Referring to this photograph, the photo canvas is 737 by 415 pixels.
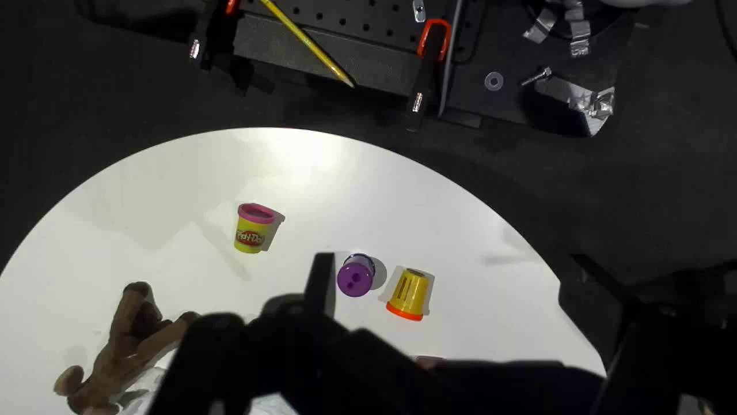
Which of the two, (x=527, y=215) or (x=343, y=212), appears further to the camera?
(x=527, y=215)

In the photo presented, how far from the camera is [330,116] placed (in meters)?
1.362

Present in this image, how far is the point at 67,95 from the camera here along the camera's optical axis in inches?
56.54

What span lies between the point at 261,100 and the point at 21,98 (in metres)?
0.851

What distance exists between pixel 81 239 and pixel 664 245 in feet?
4.967

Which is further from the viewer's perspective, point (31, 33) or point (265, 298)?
point (31, 33)

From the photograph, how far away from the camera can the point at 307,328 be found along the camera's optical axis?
0.107 metres

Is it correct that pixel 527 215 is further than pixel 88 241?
Yes

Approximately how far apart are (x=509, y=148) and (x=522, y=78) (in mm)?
913

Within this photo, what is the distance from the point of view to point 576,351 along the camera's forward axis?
57.6 cm

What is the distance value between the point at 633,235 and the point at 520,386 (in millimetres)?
1470

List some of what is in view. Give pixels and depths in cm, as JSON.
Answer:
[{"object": "yellow pencil", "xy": [311, 46], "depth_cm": 46.5}, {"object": "purple container", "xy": [356, 276], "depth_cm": 53.4}, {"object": "dark mounting bench", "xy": [369, 52], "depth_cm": 47.1}]

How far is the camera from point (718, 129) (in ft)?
4.084

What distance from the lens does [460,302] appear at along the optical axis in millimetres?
584

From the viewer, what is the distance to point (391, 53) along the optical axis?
18.42 inches

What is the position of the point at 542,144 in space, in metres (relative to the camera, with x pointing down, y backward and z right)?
(-0.206, -1.317, 0.537)

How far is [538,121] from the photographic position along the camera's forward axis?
1.527 feet

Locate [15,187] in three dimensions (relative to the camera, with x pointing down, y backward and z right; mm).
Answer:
(-81, -1500, -1259)
